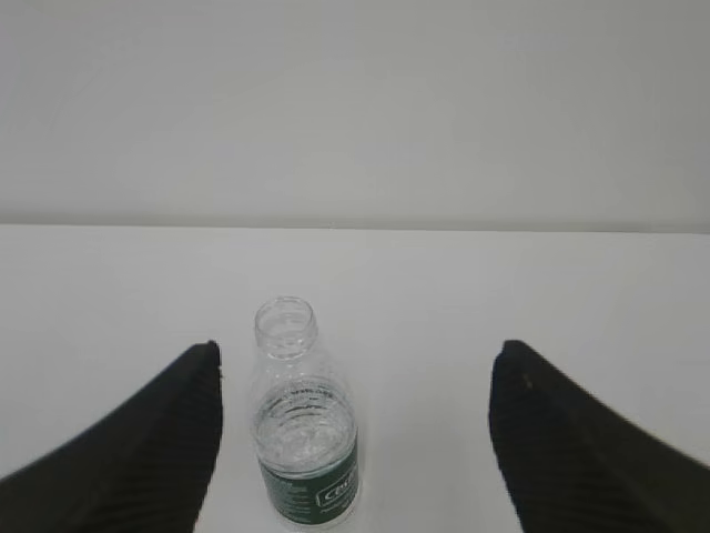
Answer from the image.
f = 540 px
Quick one: the bottle @ (301,418) nearer the lens than pixel (592,69)?

Yes

Report the point-to-point distance between the bottle @ (301,418) and pixel (592,69). (Unit: cm)

Approximately 38.0 cm

How far away from the viewer does pixel (162,170) sit in cm?

Approximately 57.3 cm

How far is pixel (162,170) from pixel (66,436) in cm?

Approximately 27.4 cm

what is distance of pixel (570,395) to the camera
(Unit: cm)

Approximately 9.1 cm

depth of pixel (401,351)
(Unit: cm)

Approximately 46.2 cm

